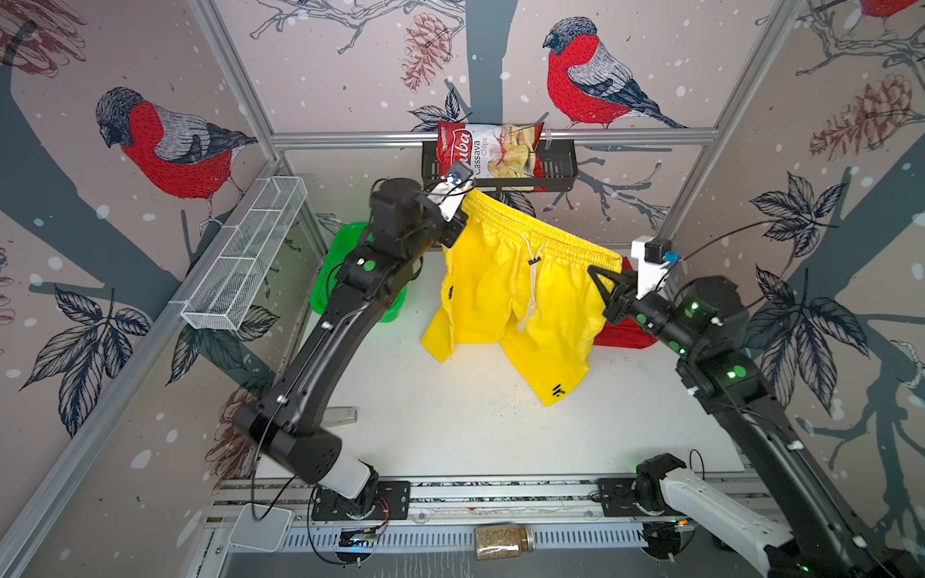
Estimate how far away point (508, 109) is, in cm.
92.8
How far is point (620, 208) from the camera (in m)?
1.162
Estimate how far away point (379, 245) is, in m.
0.505
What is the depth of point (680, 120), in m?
0.934
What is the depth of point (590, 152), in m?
0.997
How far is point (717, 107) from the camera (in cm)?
90.7
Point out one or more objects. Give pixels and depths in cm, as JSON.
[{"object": "white wire mesh basket", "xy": [276, 201], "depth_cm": 92.9}]
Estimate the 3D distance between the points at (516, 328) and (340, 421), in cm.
47.7
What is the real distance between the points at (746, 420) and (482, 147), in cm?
74.7
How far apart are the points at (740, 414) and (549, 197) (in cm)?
83.5
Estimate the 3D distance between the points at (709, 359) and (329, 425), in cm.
79.0
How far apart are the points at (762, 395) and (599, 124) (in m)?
0.761
